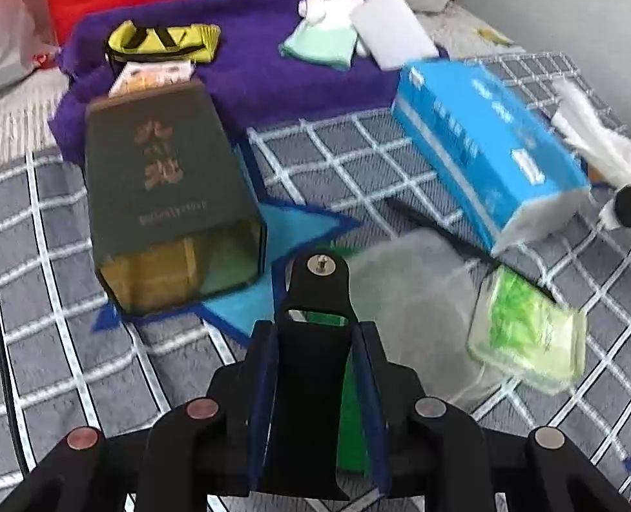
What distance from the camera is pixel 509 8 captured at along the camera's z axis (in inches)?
23.56

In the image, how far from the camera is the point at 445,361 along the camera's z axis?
0.664ft

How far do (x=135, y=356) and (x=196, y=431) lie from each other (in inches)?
5.15

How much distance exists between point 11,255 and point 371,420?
9.21 inches

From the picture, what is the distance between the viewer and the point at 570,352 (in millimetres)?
195

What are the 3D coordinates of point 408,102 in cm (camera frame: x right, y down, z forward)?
(7.6, -12.4, 29.8)

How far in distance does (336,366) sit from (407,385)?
0.121ft

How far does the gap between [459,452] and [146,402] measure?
0.15m

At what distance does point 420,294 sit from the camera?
8.57 inches

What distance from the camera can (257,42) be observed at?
1.181 ft

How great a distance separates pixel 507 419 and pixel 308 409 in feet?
0.47

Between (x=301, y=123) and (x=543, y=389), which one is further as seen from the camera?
(x=301, y=123)

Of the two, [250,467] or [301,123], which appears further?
[301,123]

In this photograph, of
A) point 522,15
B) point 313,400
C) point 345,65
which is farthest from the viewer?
point 522,15

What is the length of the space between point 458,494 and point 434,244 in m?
0.20

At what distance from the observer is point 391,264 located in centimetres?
22.2

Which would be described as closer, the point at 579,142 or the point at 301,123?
the point at 579,142

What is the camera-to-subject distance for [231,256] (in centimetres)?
18.7

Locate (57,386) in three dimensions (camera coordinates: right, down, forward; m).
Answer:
(-0.133, 0.070, 0.167)

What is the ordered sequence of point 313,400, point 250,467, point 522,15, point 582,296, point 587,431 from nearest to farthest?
point 250,467
point 313,400
point 587,431
point 582,296
point 522,15

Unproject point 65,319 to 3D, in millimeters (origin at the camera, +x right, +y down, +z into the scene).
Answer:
(-138, 37, 187)

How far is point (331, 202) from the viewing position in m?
0.26

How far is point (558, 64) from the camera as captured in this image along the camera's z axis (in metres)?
0.46
